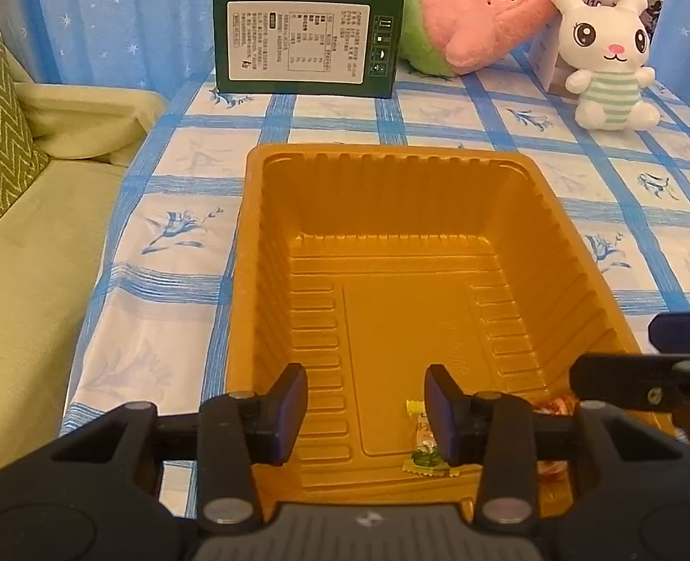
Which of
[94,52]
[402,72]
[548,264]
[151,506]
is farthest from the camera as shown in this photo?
[94,52]

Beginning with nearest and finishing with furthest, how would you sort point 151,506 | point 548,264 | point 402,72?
point 151,506 → point 548,264 → point 402,72

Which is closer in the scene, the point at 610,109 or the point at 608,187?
the point at 608,187

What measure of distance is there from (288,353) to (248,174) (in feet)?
0.386

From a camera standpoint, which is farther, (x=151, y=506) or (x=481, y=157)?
(x=481, y=157)

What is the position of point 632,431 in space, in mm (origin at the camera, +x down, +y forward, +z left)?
(30, 78, -56)

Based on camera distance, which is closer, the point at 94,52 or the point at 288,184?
the point at 288,184

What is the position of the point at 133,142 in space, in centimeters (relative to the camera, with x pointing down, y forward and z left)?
(-29.7, 94.2, 46.7)

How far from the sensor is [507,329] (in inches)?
12.32

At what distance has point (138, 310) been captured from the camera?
11.81 inches

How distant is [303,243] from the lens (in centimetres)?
35.4

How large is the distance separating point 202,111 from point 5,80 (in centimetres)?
73.3

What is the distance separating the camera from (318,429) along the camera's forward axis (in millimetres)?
258

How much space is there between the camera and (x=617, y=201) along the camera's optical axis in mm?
419

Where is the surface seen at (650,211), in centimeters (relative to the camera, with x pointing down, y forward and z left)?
(-6.9, 41.5, -31.5)

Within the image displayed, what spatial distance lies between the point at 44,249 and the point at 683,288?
0.992 m

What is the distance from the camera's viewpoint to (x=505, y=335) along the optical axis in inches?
12.19

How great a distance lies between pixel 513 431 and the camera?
0.084 metres

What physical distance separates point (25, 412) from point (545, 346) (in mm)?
742

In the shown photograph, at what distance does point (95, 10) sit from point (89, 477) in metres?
1.188

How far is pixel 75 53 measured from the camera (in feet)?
3.170

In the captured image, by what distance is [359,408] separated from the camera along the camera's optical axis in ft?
0.882

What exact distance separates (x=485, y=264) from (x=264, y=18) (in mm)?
341
